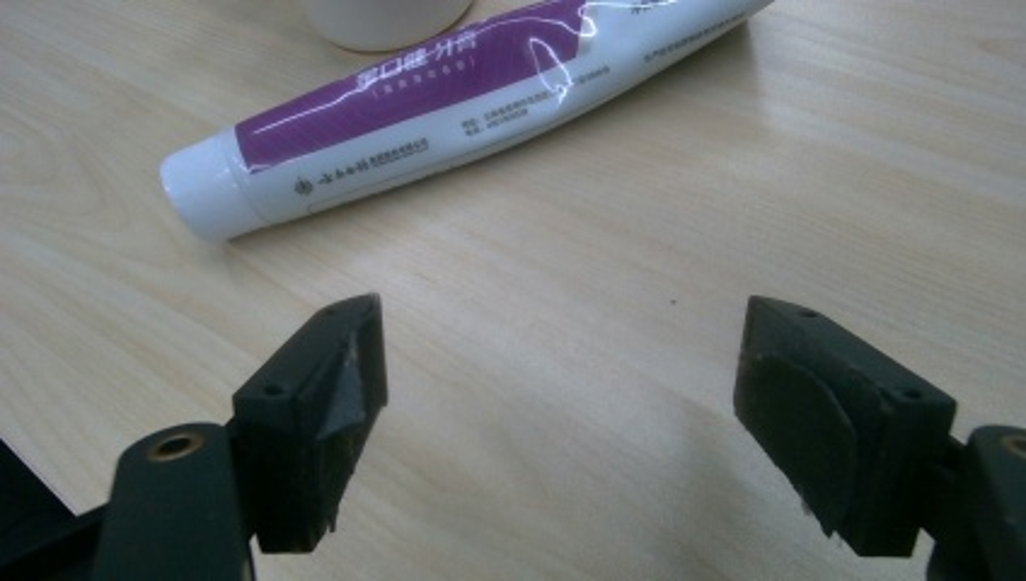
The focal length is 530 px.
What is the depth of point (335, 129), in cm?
14.3
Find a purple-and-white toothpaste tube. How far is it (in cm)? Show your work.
Location: (460, 93)
Endpoints: (445, 33), (490, 153)
Size in the image = sqrt((490 - 445)^2 + (153 - 33)^2) = 128 px
Actual size ≈ 3.6 cm
Distance from the camera = focal length * actual size / size in the image = 530 * 3.6 / 128 = 14.9 cm
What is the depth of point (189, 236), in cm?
16.6
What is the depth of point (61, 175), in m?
0.187
